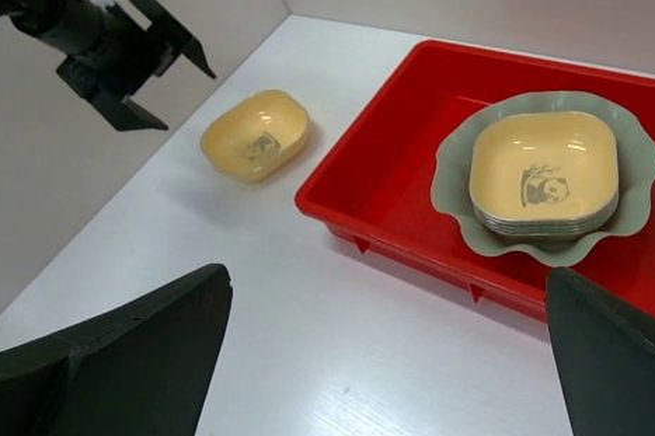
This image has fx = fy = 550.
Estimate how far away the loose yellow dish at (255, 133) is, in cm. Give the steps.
True span: about 14.5 cm
Opposite edges: (216, 168), (299, 104)
Apparent span = sqrt((299 - 216)^2 + (168 - 104)^2) = 105 px
Depth = focal length * true span / apparent span = 550 * 14.5 / 105 = 76.0 cm
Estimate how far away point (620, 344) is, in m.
0.097
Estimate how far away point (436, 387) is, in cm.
51.3
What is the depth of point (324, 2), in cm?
91.9
